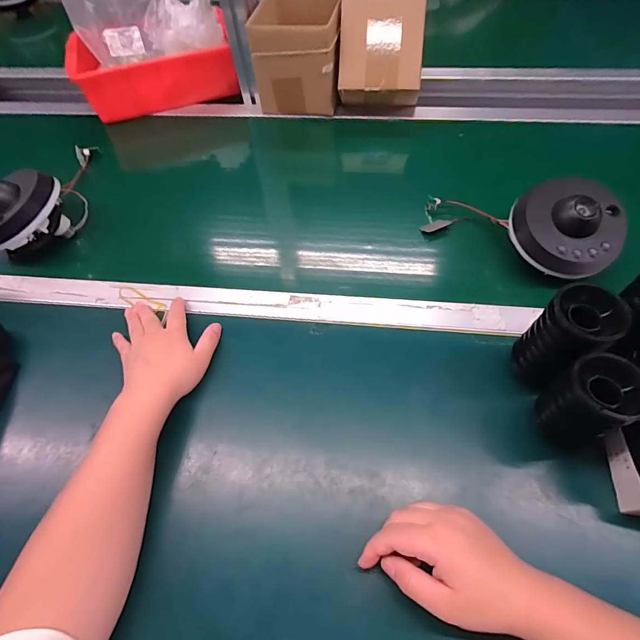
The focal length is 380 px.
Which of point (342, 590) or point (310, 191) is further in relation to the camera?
point (310, 191)

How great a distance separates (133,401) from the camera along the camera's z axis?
0.36 metres

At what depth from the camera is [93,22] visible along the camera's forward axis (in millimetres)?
708

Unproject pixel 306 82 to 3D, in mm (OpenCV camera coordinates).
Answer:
(-23, -408, 663)

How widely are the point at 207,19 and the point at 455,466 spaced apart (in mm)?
807

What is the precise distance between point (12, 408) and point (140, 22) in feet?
2.35

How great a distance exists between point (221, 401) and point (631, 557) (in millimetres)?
403

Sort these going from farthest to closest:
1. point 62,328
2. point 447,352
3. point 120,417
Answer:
point 62,328 → point 447,352 → point 120,417

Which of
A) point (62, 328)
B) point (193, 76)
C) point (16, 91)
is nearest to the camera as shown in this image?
point (62, 328)

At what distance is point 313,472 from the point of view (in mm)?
364

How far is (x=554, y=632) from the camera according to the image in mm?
247

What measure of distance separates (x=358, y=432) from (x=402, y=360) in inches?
3.81

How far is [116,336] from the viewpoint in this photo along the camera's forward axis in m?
0.46

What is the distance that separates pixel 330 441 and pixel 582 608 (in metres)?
0.23

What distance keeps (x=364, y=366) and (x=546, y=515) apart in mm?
219

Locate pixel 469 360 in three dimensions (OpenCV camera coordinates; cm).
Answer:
(17.2, 4.7, 42.3)

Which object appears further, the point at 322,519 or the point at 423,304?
the point at 423,304

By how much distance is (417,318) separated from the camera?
448 mm

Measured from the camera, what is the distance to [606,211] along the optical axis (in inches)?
17.61

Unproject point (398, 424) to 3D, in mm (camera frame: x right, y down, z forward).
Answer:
(82, 109, 386)

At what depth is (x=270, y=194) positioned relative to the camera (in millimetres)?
895

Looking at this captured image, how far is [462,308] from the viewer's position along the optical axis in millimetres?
456

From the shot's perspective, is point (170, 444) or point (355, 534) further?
point (170, 444)
